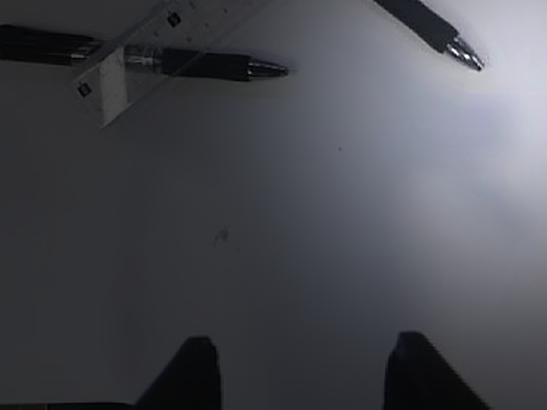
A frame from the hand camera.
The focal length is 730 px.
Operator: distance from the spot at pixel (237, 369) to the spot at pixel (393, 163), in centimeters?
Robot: 11.2 cm
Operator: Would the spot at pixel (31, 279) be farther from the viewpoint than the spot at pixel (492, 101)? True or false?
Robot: True
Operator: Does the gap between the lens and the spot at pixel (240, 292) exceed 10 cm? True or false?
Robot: True
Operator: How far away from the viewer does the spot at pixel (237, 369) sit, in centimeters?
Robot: 31.9 cm
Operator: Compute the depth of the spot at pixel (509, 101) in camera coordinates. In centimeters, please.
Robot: 29.0 cm
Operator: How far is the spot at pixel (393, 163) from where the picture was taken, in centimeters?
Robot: 30.1 cm
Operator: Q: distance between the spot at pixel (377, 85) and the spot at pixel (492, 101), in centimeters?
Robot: 4.7 cm
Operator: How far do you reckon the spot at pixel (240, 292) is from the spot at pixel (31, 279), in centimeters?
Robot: 9.9 cm
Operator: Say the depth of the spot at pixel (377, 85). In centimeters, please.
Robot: 30.1 cm
